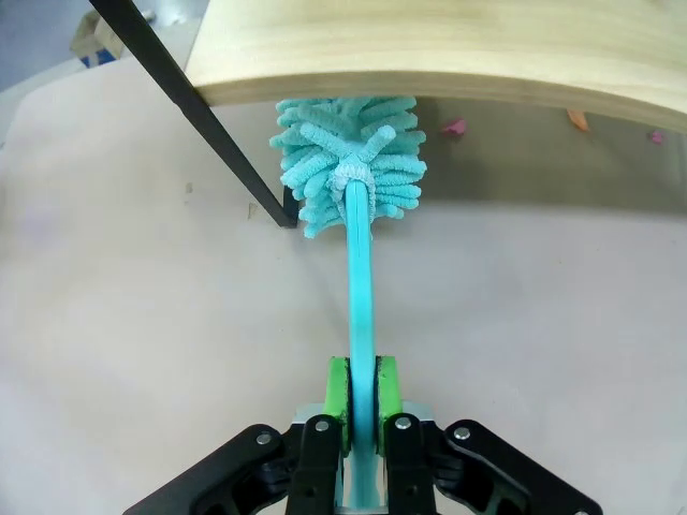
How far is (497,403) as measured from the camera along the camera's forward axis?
9.59 inches

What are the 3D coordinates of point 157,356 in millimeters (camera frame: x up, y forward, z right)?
(-71, 271, -143)

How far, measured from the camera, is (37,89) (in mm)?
356

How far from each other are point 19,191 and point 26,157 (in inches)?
1.75

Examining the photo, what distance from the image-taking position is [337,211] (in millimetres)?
180

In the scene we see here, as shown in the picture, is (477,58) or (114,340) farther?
(114,340)

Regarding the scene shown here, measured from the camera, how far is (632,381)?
233mm

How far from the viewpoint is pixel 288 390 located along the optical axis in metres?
0.259

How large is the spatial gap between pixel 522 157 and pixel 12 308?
19.80 inches

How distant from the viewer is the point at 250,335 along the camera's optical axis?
26.8cm

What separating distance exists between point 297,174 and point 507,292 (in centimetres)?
17.5

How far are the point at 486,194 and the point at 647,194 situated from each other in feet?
0.518

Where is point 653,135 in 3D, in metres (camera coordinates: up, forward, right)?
(0.122, 0.266, 0.294)

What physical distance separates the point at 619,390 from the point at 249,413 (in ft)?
0.923

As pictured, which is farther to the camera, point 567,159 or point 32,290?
point 32,290

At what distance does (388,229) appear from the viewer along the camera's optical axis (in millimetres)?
275

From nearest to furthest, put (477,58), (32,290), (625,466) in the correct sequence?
(477,58) → (625,466) → (32,290)

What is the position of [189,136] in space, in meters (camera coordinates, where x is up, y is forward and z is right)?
(0.112, 0.308, -0.133)

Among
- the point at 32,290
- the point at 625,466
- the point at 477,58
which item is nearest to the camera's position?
the point at 477,58

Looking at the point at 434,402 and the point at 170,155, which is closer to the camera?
the point at 434,402

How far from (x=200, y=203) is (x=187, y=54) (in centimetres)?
17.6

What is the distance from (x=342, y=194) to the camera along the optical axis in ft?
0.544

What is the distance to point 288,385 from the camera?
25.9cm
